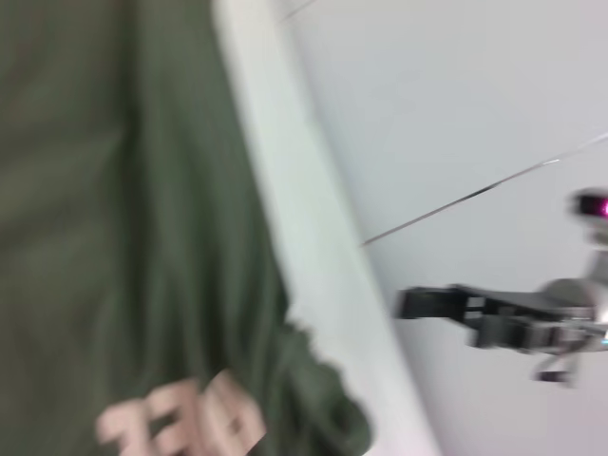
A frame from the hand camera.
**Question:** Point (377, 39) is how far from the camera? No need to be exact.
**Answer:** 87 cm

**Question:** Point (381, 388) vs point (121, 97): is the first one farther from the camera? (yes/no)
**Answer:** yes

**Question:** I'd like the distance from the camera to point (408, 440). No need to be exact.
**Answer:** 69 cm

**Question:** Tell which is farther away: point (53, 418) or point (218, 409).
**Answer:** point (218, 409)

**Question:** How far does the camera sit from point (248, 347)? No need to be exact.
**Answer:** 38 cm

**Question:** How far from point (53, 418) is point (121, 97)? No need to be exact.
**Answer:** 21 cm

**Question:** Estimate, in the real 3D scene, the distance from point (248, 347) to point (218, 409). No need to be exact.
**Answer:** 6 cm

